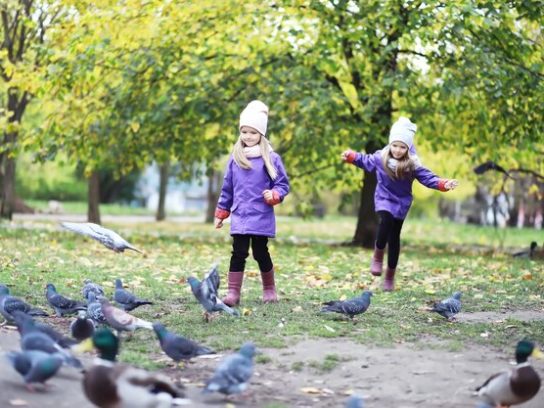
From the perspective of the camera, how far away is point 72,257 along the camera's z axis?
12.5 m

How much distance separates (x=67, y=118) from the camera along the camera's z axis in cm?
1613

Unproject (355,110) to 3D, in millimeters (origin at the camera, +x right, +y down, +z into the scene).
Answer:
(1578, -1772, 15370)

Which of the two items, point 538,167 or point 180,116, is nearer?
point 180,116

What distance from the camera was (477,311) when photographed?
324 inches

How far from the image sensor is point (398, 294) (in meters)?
9.09

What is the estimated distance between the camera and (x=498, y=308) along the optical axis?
8.43m

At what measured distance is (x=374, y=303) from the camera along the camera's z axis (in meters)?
8.40

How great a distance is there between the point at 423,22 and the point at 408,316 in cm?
765

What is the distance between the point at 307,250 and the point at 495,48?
17.1 ft

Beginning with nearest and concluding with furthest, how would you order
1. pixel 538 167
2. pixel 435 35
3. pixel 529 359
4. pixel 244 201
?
pixel 529 359, pixel 244 201, pixel 435 35, pixel 538 167

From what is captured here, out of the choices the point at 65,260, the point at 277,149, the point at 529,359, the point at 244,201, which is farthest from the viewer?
the point at 277,149

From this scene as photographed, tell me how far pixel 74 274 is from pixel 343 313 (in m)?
4.46

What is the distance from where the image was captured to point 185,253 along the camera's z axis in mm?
14156

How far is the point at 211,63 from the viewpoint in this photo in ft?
53.1

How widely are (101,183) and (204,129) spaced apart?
112 ft

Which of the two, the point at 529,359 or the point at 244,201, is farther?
the point at 244,201

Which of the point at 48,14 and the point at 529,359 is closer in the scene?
the point at 529,359

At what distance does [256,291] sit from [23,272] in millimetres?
3006

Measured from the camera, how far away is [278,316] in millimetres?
7493

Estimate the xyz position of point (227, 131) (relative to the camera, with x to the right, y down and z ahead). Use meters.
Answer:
(-0.93, -1.51, 16.94)

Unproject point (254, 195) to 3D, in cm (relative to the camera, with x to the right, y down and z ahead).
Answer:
(-17, -9, 792)

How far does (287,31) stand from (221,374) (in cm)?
1204
